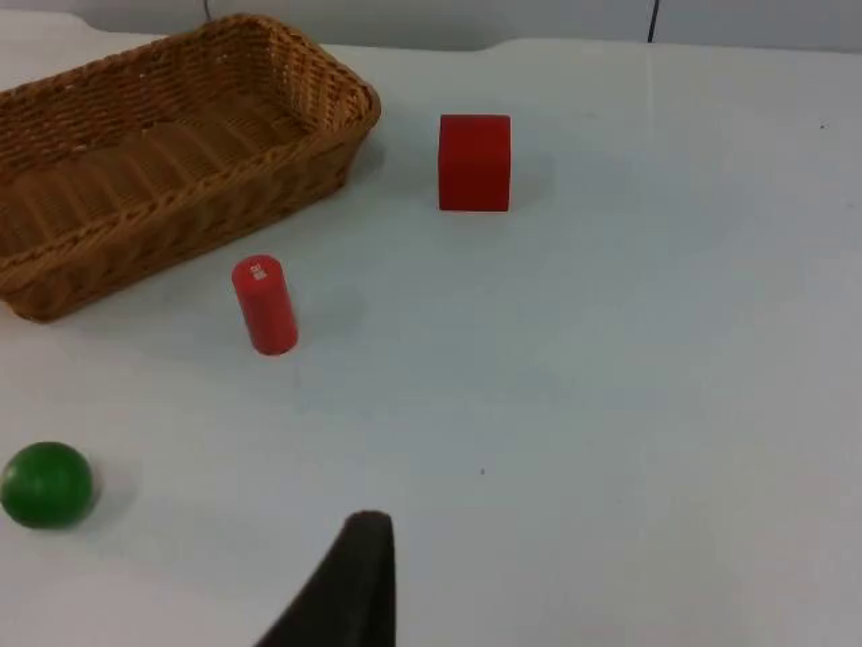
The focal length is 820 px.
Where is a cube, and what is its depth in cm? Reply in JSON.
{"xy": [474, 162], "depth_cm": 55.3}
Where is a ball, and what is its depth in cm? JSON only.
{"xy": [47, 484], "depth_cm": 40.9}
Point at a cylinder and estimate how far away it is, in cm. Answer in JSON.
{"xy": [264, 303], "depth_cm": 47.0}
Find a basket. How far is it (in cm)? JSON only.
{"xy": [162, 148], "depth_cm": 63.9}
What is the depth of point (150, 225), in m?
0.498
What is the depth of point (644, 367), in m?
0.495
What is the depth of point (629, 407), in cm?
47.6
